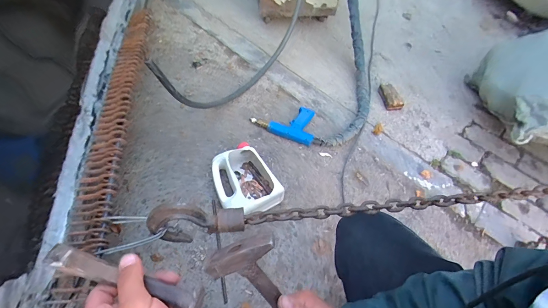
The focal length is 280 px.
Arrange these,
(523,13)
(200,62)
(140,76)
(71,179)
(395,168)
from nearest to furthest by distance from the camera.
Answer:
(71,179) → (395,168) → (140,76) → (200,62) → (523,13)

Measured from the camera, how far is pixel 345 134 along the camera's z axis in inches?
40.31

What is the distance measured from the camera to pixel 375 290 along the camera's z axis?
49.4 cm

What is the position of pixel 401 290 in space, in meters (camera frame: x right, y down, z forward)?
(0.176, 0.189, 0.381)

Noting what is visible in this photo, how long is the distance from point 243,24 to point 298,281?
126.5 centimetres

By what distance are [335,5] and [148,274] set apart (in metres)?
1.40

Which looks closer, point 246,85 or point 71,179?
point 71,179

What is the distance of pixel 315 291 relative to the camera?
0.74 meters

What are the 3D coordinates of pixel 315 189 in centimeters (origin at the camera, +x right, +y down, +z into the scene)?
(13.9, 11.6, 91.6)

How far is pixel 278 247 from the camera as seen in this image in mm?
792

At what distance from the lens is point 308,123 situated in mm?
1039

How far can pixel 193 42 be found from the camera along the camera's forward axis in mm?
1337

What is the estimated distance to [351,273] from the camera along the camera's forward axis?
54.0cm

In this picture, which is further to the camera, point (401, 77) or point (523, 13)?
point (523, 13)

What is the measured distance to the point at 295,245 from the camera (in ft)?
2.62

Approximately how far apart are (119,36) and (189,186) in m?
0.47

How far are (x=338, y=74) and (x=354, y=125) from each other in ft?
1.02

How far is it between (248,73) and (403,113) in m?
0.68

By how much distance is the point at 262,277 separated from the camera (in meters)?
0.34

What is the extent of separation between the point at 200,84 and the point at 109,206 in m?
0.90

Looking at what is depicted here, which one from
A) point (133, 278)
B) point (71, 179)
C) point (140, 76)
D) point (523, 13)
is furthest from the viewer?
point (523, 13)

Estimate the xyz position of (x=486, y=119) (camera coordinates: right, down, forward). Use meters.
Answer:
(0.847, -0.138, 1.098)
